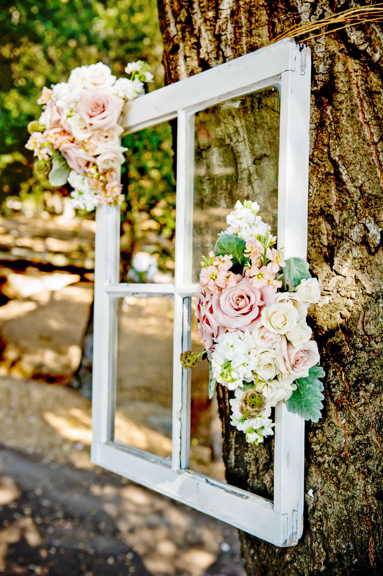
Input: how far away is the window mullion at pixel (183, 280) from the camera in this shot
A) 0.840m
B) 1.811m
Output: A) 0.840m
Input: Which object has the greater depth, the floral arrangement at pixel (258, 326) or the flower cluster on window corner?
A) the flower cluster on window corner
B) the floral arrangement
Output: A) the flower cluster on window corner
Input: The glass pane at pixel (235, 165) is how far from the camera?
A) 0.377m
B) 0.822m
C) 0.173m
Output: B) 0.822m
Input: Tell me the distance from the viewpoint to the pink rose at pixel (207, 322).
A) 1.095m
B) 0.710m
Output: B) 0.710m
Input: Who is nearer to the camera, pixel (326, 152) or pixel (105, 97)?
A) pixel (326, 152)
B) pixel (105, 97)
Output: A) pixel (326, 152)
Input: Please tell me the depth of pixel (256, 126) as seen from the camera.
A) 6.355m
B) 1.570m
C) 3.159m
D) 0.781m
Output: D) 0.781m
